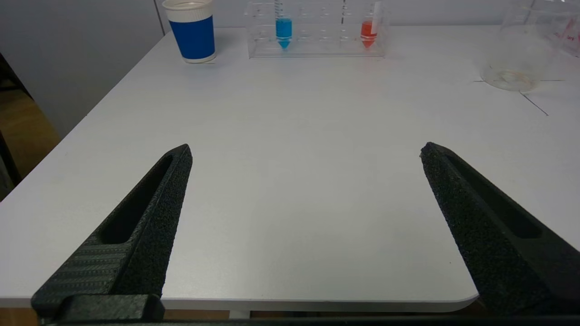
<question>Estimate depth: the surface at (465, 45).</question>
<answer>roughly 0.543 meters</answer>
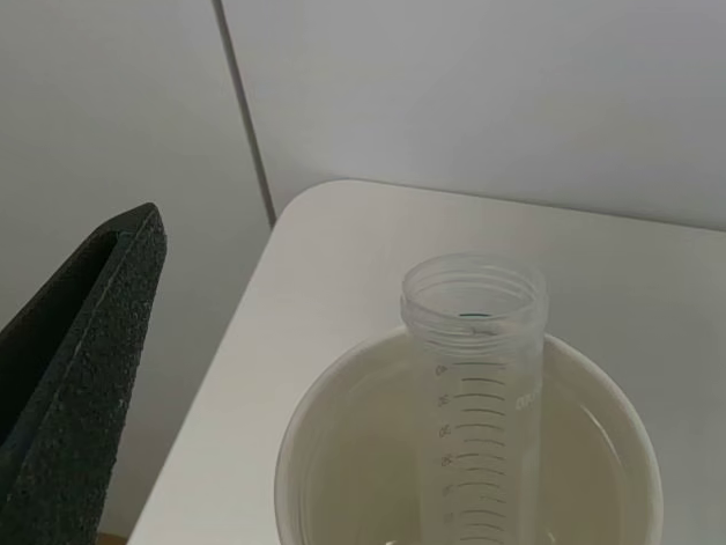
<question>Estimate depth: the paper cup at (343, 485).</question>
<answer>roughly 0.187 meters</answer>
